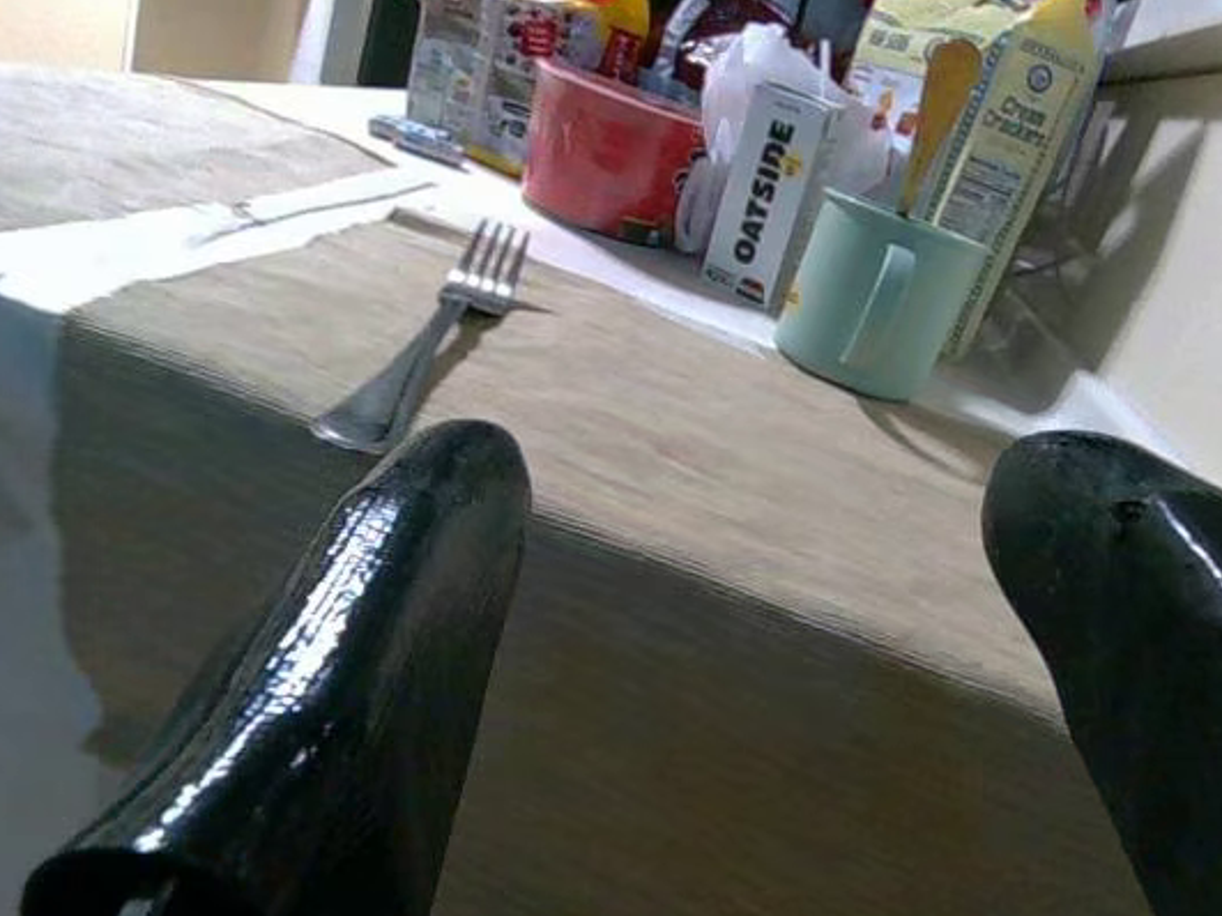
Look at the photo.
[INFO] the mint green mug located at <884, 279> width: 7.7 cm
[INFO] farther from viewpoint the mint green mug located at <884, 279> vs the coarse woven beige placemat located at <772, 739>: the mint green mug
